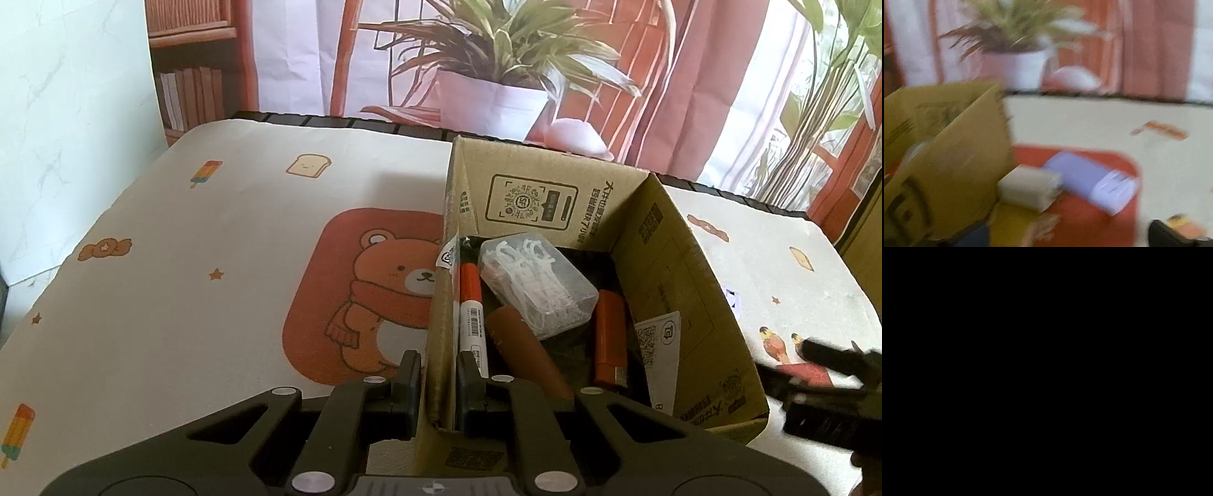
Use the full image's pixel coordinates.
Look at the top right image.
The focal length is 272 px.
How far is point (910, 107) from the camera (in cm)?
28.9
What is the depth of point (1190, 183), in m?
0.264
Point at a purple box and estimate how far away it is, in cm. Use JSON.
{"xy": [1093, 181], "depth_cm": 24.6}
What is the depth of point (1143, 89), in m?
0.465
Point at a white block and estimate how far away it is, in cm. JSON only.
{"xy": [1028, 186], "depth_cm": 24.1}
